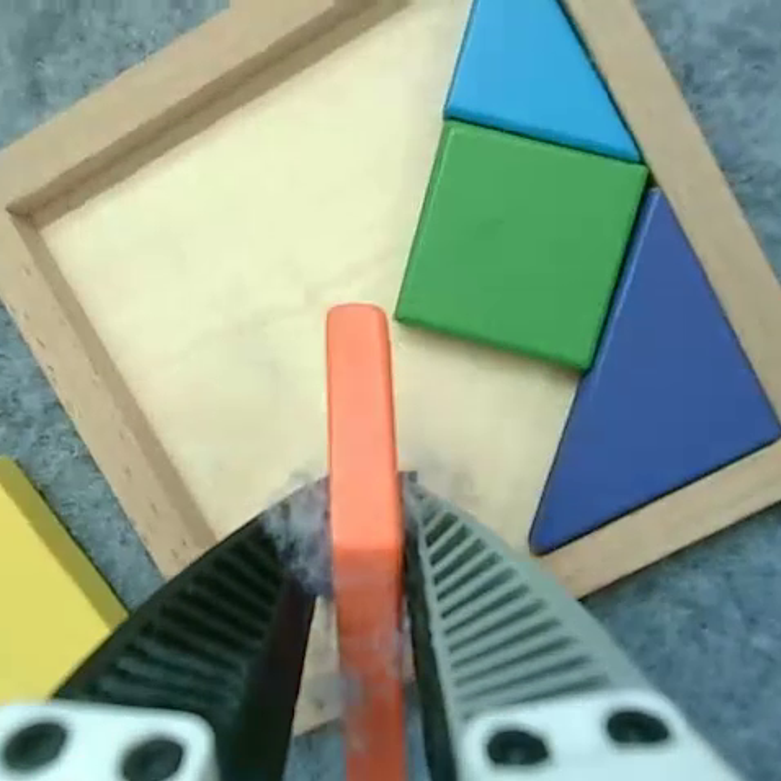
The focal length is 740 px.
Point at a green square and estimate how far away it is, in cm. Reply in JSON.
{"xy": [526, 219], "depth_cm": 12.3}
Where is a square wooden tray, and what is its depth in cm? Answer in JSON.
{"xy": [167, 237], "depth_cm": 13.4}
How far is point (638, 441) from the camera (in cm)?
12.5
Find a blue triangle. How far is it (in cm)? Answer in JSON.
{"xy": [526, 80], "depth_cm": 12.1}
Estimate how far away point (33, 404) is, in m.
0.14
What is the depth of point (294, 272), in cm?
13.2
